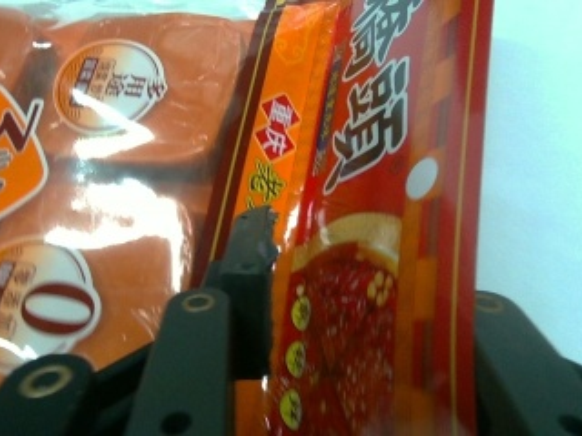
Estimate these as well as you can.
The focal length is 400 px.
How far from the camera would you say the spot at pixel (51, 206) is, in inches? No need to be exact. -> 4 in
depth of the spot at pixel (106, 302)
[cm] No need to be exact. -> 10 cm
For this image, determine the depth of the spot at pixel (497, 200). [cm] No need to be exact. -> 12 cm
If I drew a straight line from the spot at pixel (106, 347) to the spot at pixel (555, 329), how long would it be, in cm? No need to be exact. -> 11 cm
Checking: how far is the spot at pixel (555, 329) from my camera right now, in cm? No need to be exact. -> 10 cm
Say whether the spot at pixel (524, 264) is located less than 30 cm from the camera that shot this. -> yes
